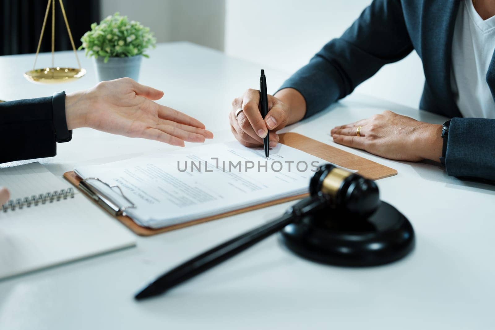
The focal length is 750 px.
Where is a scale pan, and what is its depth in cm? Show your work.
Location: (54, 75)
Endpoints: (24, 76), (85, 73)
Size in the image = √((85 − 24)² + (76 − 73)²) = 61 px
True size ≈ 8.9 cm
Depth = focal length × true size ÷ size in the image = 750 × 8.9 ÷ 61 = 109.4 cm
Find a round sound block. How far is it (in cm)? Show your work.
Location: (351, 237)
Endpoints: (282, 239), (414, 236)
Size in the image = √((414 − 282)² + (239 − 236)²) = 132 px
True size ≈ 11.6 cm
Depth = focal length × true size ÷ size in the image = 750 × 11.6 ÷ 132 = 65.9 cm
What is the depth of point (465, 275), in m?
0.66
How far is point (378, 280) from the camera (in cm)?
64.2
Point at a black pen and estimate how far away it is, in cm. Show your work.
Location: (264, 109)
Endpoints: (262, 69), (267, 158)
Size in the image = √((267 − 262)² + (158 − 69)²) = 89 px
True size ≈ 10.7 cm
Depth = focal length × true size ÷ size in the image = 750 × 10.7 ÷ 89 = 90.2 cm
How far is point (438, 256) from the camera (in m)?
0.68
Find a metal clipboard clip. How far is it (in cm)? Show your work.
Location: (105, 196)
Endpoints: (81, 180), (135, 207)
Size in the image = √((135 − 81)² + (207 − 180)²) = 60 px
True size ≈ 6.0 cm
Depth = focal length × true size ÷ size in the image = 750 × 6.0 ÷ 60 = 75.0 cm
